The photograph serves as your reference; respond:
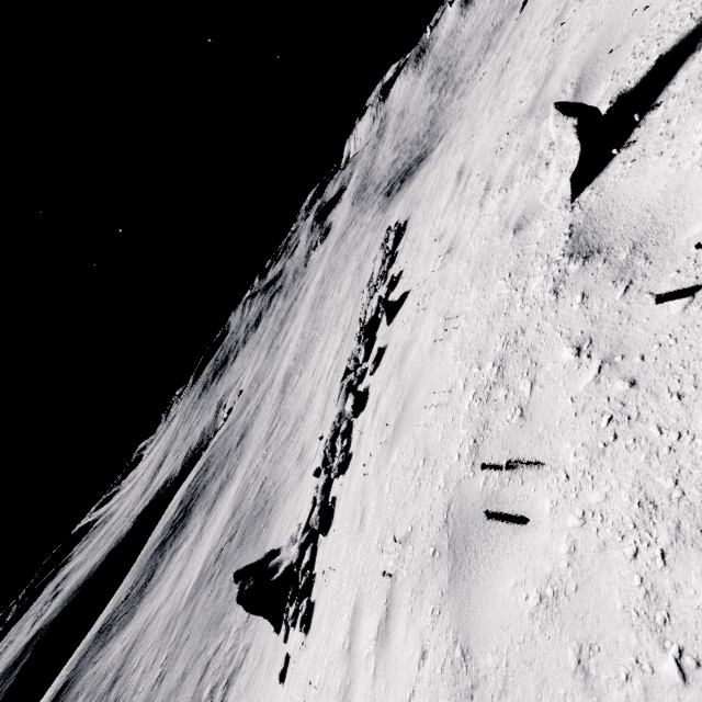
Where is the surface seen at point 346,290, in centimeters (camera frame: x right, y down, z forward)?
(-50, -620, 3575)

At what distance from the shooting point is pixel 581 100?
3.47 m

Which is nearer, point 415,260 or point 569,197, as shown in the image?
point 569,197

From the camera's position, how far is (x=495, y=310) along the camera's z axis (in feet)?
11.1

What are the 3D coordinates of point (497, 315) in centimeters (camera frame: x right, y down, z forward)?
(137, -33, 329)

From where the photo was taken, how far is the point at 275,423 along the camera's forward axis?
3697 cm

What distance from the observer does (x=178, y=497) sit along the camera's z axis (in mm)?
68312

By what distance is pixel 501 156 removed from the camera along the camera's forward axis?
219 inches

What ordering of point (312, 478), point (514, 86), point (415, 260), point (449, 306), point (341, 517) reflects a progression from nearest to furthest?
1. point (449, 306)
2. point (341, 517)
3. point (514, 86)
4. point (415, 260)
5. point (312, 478)

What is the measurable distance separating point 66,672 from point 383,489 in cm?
7167

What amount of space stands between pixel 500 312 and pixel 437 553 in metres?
2.10

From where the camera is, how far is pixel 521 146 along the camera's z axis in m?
4.75

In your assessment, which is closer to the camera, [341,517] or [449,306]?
[449,306]

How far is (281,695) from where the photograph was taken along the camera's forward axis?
717cm

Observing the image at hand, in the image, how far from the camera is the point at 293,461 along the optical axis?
81.4ft

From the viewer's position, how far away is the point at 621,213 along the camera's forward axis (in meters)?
2.18

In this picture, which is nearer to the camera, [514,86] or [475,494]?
[475,494]

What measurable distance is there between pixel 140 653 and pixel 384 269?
3952 cm

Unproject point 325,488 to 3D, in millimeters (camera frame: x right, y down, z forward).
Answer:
(-729, 3894, 9930)

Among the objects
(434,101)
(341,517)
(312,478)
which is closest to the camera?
(341,517)

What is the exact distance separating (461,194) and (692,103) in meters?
5.90

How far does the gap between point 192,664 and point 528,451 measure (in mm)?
27379

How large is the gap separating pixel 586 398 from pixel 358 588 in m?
3.56
